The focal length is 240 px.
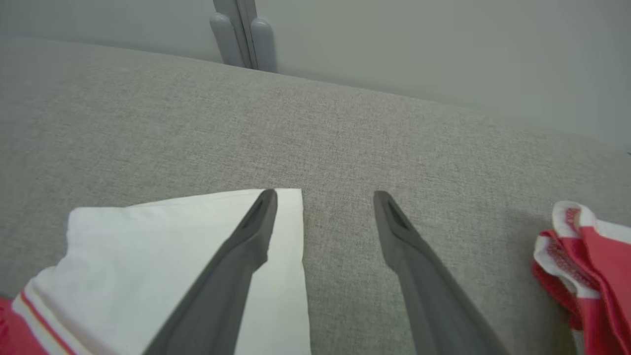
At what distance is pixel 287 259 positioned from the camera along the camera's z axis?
0.14 m

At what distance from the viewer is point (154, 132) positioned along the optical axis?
0.566 ft

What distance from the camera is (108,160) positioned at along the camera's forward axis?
15.8 cm

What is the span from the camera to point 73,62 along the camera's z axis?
0.21 m

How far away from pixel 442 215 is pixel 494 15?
38.6cm

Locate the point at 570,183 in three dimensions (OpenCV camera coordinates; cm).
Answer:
(20.3, 0.6, 18.3)

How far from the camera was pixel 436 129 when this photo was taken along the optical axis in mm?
199

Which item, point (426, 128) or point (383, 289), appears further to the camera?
point (426, 128)

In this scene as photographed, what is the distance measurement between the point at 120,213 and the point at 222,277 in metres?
0.12

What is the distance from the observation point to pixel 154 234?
0.14 meters

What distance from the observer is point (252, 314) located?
0.411 ft

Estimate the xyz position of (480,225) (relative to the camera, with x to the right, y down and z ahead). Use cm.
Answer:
(11.1, 3.2, 16.0)

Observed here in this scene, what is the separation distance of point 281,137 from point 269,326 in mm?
120

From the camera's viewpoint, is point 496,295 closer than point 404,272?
No

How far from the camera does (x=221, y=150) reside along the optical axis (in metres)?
0.17

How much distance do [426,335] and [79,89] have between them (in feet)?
0.91

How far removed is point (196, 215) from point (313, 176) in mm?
76

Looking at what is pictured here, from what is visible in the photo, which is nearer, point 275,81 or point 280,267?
point 280,267

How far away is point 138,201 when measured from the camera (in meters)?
0.15

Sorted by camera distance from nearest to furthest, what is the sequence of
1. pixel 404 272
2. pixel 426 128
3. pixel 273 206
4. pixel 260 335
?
pixel 404 272 → pixel 273 206 → pixel 260 335 → pixel 426 128

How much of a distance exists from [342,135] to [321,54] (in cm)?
36.1

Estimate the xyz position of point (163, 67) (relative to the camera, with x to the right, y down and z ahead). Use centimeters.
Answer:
(-13.2, -9.5, 21.0)

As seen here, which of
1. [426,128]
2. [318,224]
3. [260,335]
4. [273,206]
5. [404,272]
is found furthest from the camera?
[426,128]
